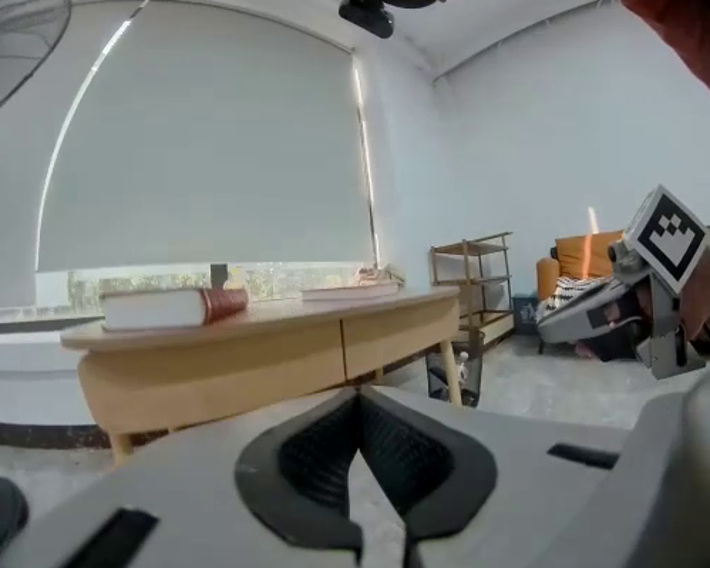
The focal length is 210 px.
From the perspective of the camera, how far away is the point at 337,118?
1.353 meters

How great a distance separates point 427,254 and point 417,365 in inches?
31.48

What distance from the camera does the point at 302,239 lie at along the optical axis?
110.6cm

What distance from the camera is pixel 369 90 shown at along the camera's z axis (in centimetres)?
139.2

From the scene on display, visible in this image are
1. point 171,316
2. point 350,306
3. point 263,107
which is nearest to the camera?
point 171,316

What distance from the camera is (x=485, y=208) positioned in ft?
5.323

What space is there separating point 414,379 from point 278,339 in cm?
84.0

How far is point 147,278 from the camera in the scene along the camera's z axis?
63.3 centimetres

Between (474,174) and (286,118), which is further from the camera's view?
(474,174)

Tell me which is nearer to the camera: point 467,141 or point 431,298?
point 431,298

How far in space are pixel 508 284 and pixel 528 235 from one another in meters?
0.416

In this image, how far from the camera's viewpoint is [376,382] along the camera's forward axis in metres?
0.917

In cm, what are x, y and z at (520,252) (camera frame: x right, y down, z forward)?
(132.1, -24.8, 147.4)

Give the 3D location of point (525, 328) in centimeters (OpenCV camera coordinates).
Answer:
(124.3, 32.2, 131.9)

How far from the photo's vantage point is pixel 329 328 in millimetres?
339

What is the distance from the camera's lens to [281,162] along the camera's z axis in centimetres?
106.6

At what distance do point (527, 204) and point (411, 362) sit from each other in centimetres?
150.7

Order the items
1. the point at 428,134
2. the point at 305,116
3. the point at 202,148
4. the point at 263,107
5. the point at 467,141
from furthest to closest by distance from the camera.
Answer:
the point at 428,134
the point at 467,141
the point at 305,116
the point at 263,107
the point at 202,148

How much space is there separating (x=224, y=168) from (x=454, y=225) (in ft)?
6.004

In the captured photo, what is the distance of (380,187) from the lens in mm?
1270

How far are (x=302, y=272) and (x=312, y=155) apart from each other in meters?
0.754

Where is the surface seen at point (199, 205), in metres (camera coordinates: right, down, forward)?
(-0.682, -0.347, 0.786)

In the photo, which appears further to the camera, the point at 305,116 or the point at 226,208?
the point at 305,116
